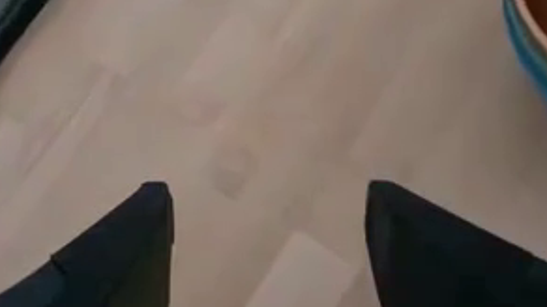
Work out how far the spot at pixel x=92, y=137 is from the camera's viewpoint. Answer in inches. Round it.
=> 17
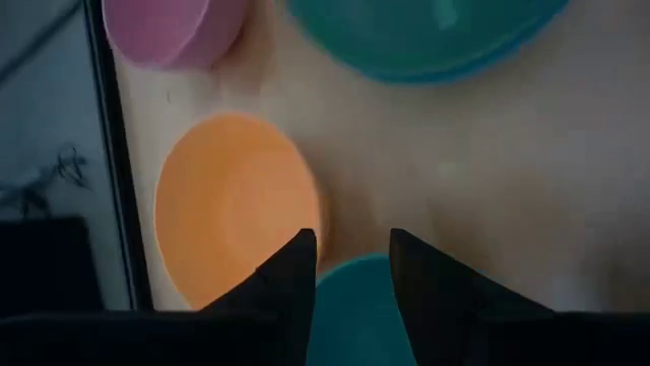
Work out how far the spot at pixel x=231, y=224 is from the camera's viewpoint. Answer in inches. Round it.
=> 13
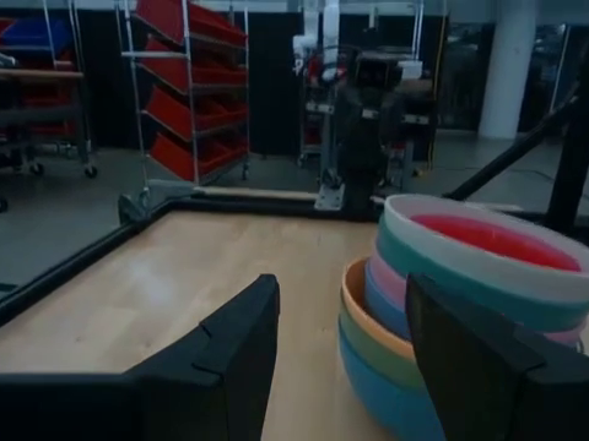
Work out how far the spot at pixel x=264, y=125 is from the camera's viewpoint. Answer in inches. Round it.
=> 181
